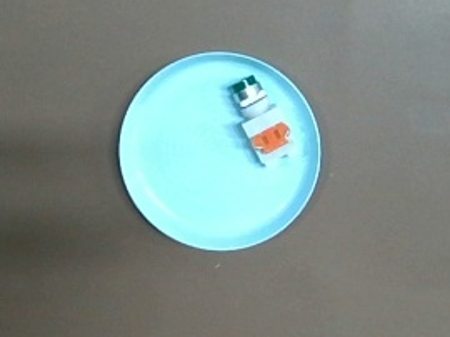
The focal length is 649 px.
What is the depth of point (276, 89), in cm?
58.0
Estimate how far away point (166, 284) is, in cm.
62.3
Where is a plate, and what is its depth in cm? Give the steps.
Position in the image: (178, 177)
Edge pixels: (148, 80), (291, 223)
Span in pixels = √((291 - 148)² + (223 - 80)²) = 202 px
Physical span ≈ 18.4 cm
Depth = focal length × physical span / span in pixels = 649 × 18.4 / 202 = 59.1 cm
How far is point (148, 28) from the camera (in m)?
0.586
